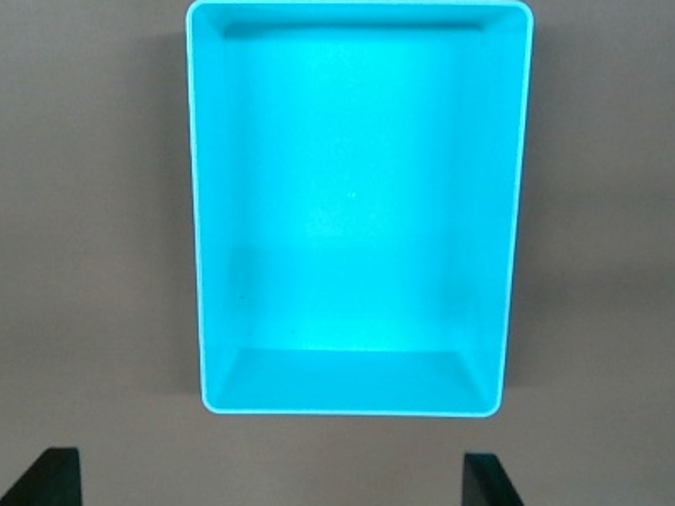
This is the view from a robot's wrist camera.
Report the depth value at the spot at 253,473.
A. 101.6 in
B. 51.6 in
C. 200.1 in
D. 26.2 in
D
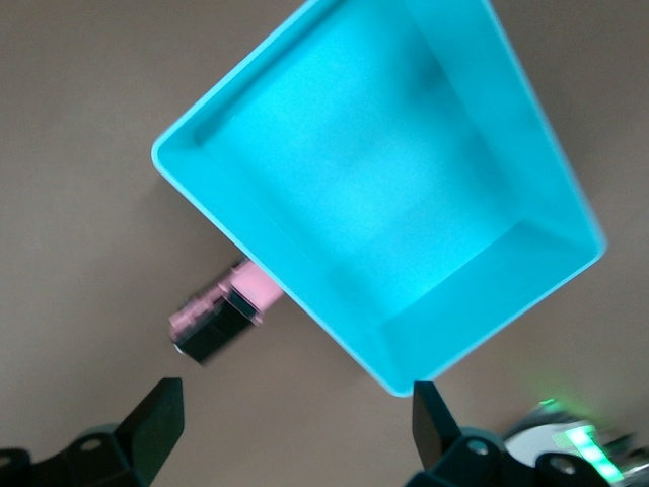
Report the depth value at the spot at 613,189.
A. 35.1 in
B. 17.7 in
B
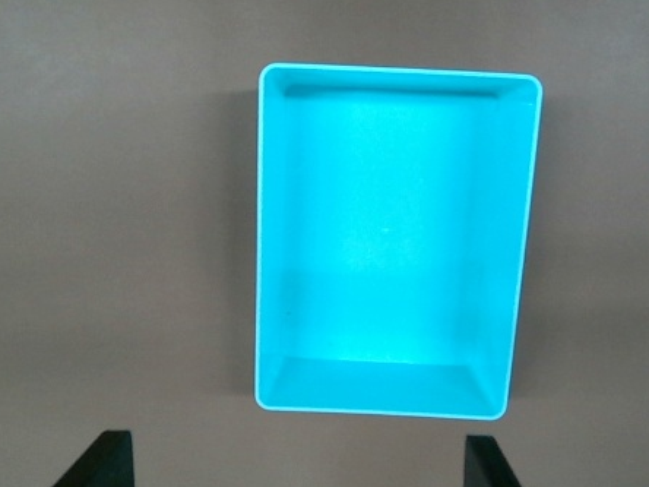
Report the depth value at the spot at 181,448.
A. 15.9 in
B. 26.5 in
B
